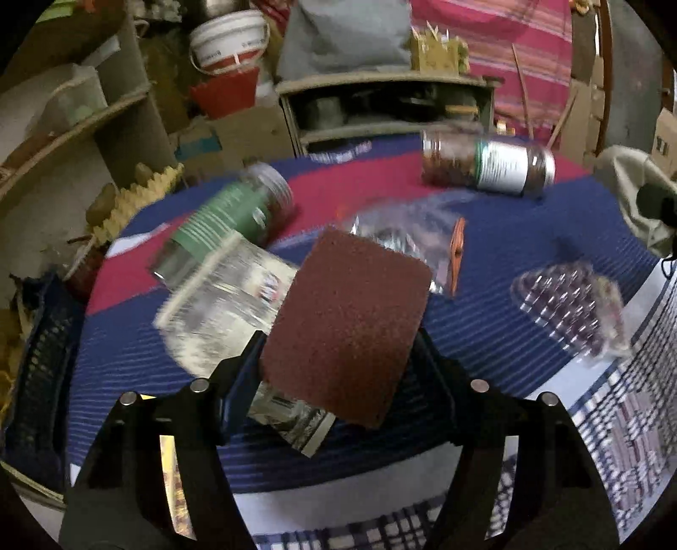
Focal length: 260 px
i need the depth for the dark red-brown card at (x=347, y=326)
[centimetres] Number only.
11.5
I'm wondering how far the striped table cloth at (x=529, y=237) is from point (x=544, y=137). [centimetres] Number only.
168.5
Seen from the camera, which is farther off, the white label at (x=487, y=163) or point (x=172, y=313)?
white label at (x=487, y=163)
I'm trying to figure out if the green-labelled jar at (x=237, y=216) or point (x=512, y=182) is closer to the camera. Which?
green-labelled jar at (x=237, y=216)
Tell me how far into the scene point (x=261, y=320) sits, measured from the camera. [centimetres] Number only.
14.0
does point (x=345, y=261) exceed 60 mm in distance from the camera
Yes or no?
yes
